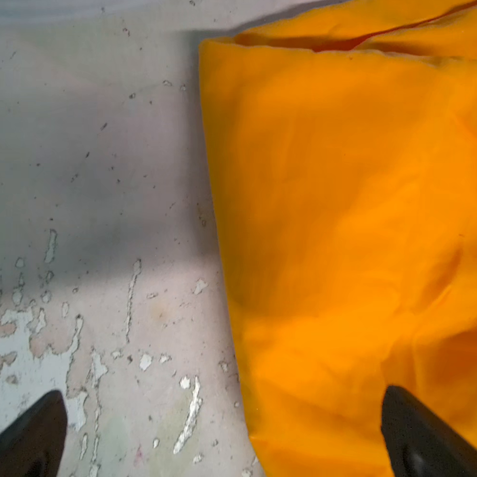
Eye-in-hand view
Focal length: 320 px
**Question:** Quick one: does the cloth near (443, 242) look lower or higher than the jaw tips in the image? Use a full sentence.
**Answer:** The cloth near (443, 242) is higher in the image.

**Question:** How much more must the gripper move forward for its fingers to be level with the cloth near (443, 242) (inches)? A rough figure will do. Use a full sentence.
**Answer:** Ignoring sideways offset, the cloth near (443, 242) is ahead of the fingertips along the approach axis by 3 in.

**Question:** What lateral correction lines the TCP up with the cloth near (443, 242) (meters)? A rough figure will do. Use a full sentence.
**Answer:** The lateral move that lines the hand up with the cloth near (443, 242) is 0.12 m right.

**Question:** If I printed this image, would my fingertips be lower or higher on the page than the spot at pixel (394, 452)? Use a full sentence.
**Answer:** The fingertips are higher in the image.

